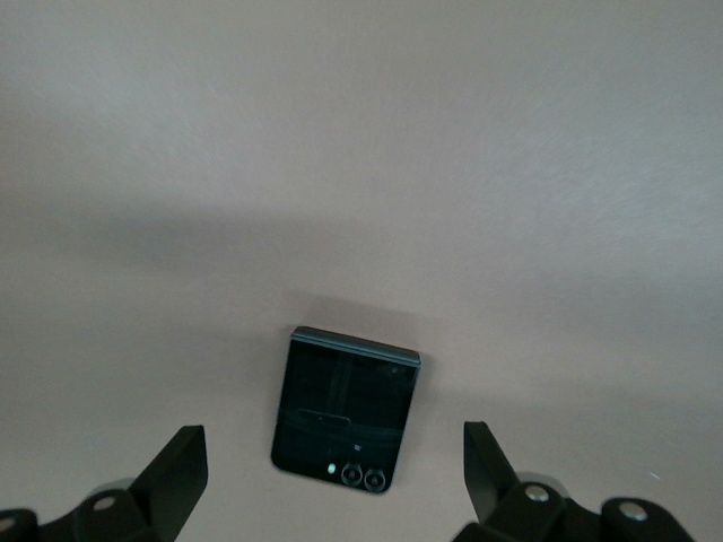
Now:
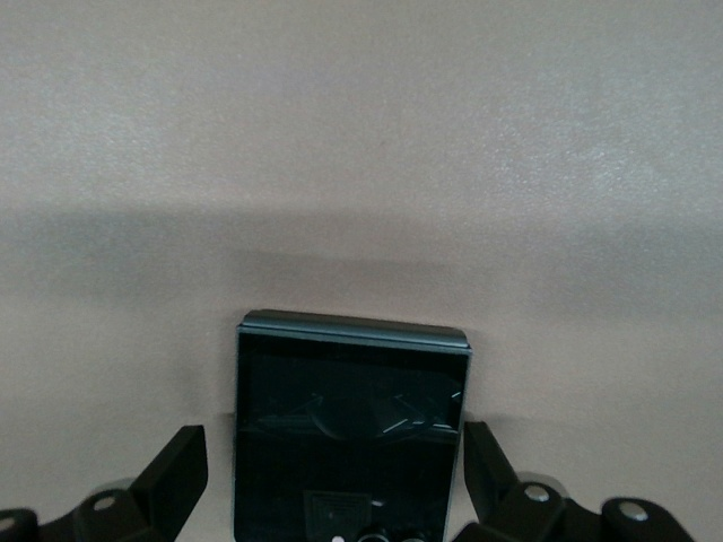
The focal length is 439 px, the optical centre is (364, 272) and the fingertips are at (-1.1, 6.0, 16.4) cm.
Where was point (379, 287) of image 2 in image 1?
[371, 321]
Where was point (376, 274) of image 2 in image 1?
[371, 313]
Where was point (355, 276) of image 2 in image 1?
[359, 313]
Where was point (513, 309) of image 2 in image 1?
[448, 343]
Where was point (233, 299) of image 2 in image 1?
[285, 318]
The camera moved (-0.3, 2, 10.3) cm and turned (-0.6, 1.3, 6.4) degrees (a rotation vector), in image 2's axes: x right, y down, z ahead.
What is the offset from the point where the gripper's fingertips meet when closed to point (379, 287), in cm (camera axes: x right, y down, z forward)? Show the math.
Same point in image 1: (371, 321)
Lens distortion: small
Without the rotation = (371, 321) rotated by (0.6, -1.3, -6.4) degrees = (366, 316)
Shift in y = 316 - 287 = 29 px
Pixels from centre = 316 - 272 = 44 px
Depth = (focal length · move down - pixels from centre · move ahead) / shift = (439 · 2 - 44 · 10.3) / 29 = (878 - 453.2) / 29 = 424.8 / 29 = 14.6 cm
Right of the camera = (x - centre x) · depth / focal length = (379 - 364) · 14.6 / 439 = 0.5 cm
Down from the camera = (y - centre y) · depth / focal length = (287 - 272) · 14.6 / 439 = 0.5 cm
From the fingertips = (right, down, depth) - fingertips = (0.5, 0.5, 14.6) - (-1.1, 6.0, 16.4) = (1.6, -5.5, -1.8) cm
Between the fingers? no
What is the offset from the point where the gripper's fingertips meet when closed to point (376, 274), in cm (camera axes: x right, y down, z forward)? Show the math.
Same point in image 1: (371, 313)
Lens distortion: small
Without the rotation = (371, 313) rotated by (0.6, -1.3, -6.4) degrees = (365, 308)
Shift in y = 308 - 274 = 34 px
Pixels from centre = 308 - 272 = 36 px
Depth = (focal length · move down - pixels from centre · move ahead) / shift = (439 · 2 - 36 · 10.3) / 34 = (878 - 370.8) / 34 = 507.2 / 34 = 14.9 cm
Right of the camera = (x - centre x) · depth / focal length = (376 - 364) · 14.9 / 439 = 0.4 cm
Down from the camera = (y - centre y) · depth / focal length = (274 - 272) · 14.9 / 439 = 0.1 cm
From the fingertips = (right, down, depth) - fingertips = (0.4, 0.1, 14.9) - (-1.1, 6.0, 16.4) = (1.5, -5.9, -1.5) cm
Between the fingers? no
